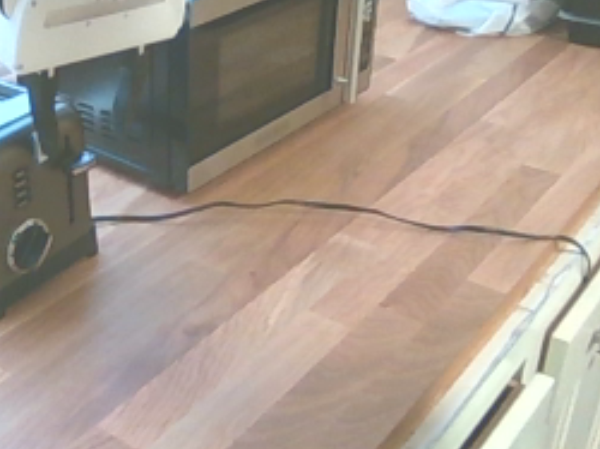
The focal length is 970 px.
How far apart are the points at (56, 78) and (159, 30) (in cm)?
11.8
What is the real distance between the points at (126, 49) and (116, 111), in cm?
6.8
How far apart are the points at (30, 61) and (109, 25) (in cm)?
8.8
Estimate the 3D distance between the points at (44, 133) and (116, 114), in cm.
9.1
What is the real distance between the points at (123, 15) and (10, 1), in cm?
11.8
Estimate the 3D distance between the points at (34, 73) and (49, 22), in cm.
5.4
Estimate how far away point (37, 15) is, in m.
0.806
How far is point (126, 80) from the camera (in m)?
0.931
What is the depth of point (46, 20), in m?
0.819
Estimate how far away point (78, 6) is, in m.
0.837
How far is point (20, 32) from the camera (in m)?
0.802
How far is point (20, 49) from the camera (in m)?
0.810
